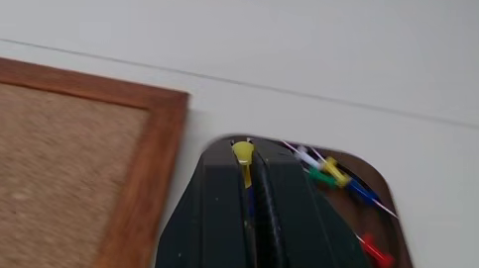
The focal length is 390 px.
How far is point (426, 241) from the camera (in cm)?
18.6
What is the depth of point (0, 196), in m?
0.155
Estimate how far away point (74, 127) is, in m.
0.189
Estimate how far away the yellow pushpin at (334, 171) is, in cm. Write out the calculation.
Actual size ≈ 1.5 cm
Edge pixels: (324, 161), (346, 183)
Size in the image = sqrt((346 - 324)^2 + (183 - 161)^2) = 31 px
Distance = focal length * actual size / size in the image = 390 * 1.5 / 31 = 18.9 cm
